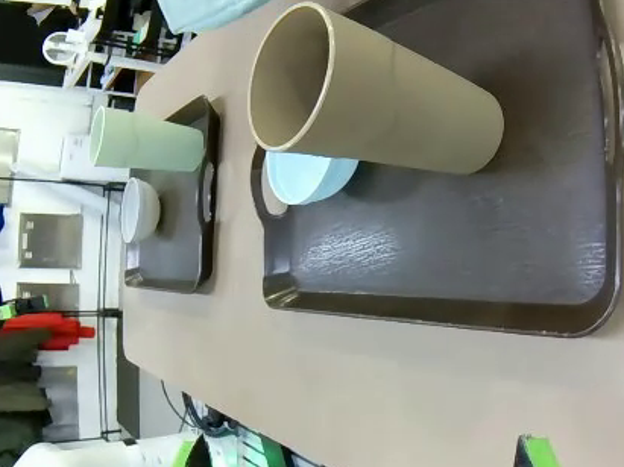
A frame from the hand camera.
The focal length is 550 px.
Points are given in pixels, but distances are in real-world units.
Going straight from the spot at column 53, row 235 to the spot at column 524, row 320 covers 169 inches.
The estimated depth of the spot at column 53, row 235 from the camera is 159 inches.
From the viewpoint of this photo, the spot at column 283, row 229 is 23 inches away.
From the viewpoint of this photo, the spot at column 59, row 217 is 160 inches away.
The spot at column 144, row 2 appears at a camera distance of 117 inches.
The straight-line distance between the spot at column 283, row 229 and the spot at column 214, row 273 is 8 inches.
